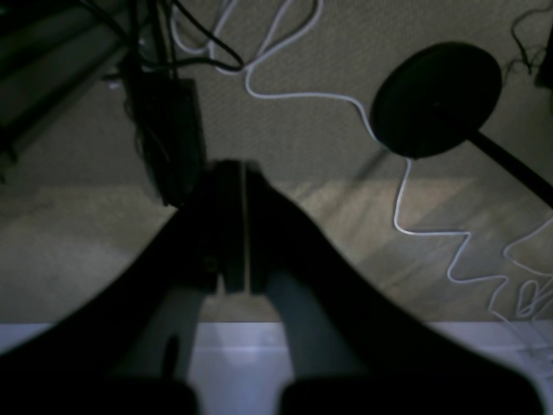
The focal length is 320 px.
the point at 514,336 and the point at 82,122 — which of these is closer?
the point at 82,122

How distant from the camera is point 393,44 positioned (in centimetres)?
55.8

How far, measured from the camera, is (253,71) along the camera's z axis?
55.5 cm

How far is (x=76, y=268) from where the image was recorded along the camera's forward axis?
2.807ft

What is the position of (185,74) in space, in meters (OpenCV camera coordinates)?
(-0.161, -0.236, 0.544)

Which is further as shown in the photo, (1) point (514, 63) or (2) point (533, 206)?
(2) point (533, 206)

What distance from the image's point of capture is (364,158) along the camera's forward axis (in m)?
0.727

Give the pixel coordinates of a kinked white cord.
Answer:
[428,233]

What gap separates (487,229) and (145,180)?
94.8 cm

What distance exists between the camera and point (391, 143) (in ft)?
2.232

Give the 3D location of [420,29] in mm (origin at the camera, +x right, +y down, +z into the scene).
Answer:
(235, -295, 549)

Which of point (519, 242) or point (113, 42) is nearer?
point (113, 42)

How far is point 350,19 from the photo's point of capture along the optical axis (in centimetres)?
52.3

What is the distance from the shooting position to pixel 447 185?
0.832 metres

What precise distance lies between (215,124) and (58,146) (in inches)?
13.31

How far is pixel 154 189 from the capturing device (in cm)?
71.3

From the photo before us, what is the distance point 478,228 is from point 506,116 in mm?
387

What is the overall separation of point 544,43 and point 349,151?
0.365 m
